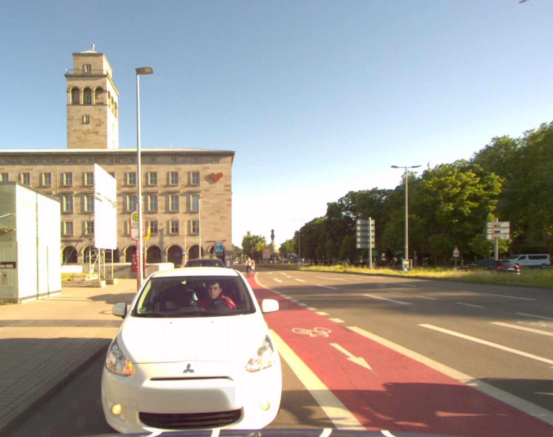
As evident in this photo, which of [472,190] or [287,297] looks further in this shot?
[472,190]

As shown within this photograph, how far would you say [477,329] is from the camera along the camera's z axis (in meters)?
7.97

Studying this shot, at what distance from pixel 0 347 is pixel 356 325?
25.3 feet

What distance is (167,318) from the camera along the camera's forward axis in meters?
4.38

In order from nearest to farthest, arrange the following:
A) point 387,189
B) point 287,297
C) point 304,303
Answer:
point 304,303, point 287,297, point 387,189

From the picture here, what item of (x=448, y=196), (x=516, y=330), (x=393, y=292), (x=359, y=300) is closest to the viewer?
(x=516, y=330)

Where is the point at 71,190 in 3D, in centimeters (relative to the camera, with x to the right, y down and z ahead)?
(-3438, -489, 5103)

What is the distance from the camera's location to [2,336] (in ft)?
19.1

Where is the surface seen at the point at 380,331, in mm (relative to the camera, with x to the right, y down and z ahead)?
(2259, 2547, 7662)

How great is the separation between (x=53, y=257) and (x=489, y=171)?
6870 cm

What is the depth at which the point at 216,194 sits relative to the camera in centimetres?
5608

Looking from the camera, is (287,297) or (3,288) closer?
(3,288)

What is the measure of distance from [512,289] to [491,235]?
2194 cm

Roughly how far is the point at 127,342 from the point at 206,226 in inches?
2101

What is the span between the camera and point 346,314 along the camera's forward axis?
9.87 metres

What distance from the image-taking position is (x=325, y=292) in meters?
16.2

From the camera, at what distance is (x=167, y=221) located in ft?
177

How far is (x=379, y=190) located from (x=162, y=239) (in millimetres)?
51414

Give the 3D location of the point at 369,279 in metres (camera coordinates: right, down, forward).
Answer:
(6.10, 4.30, 23.85)

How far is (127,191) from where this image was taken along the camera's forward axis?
2079 inches

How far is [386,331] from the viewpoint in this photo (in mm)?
7690

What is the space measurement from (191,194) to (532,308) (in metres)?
50.1

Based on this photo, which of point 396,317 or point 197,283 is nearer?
point 197,283
